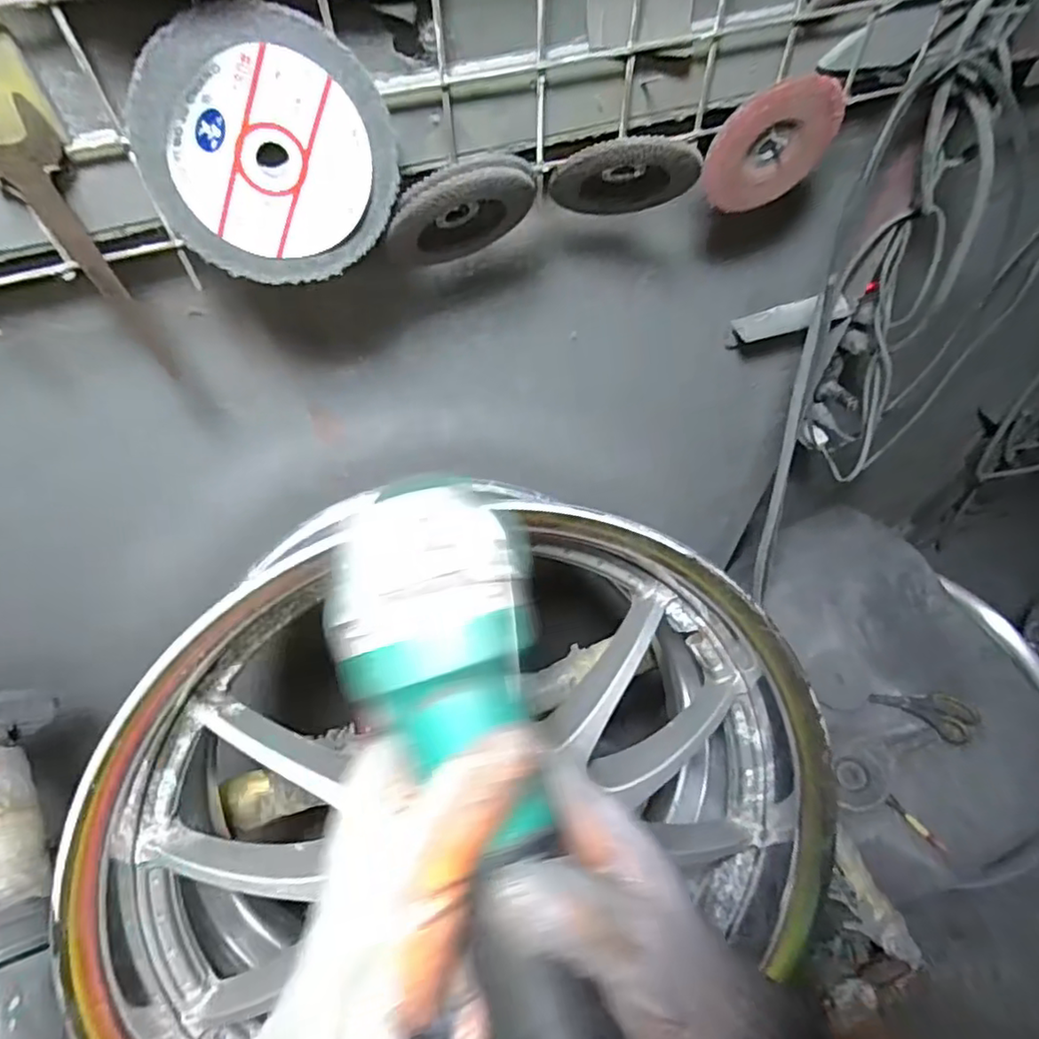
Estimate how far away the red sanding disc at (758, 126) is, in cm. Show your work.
Endpoints: (705, 196), (842, 86)
Physical size ≈ 11.7 cm
Size in the image = sqrt((842 - 705)^2 + (196 - 86)^2) = 176 px
Focal length ≈ 630 px
Distance = focal length * physical size / size in the image = 630 * 11.7 / 176 = 41.9 cm
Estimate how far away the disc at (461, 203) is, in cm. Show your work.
Endpoints: (385, 247), (533, 173)
Physical size ≈ 9.7 cm
Size in the image = sqrt((533 - 385)^2 + (247 - 173)^2) = 165 px
Distance = focal length * physical size / size in the image = 630 * 9.7 / 165 = 37.0 cm
